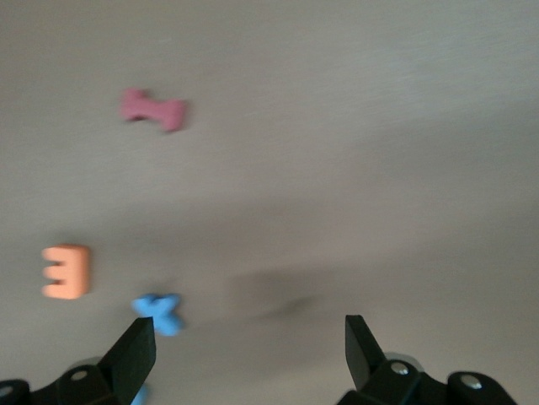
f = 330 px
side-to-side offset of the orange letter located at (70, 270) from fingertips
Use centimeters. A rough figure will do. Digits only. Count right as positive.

-11

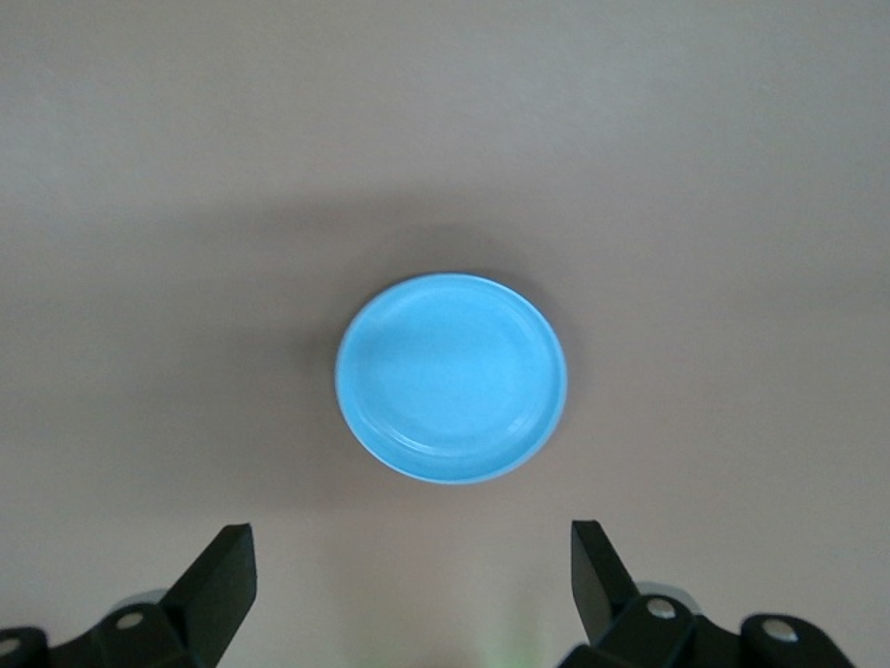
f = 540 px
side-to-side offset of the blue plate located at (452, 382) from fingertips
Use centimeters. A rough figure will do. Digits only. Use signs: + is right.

+2

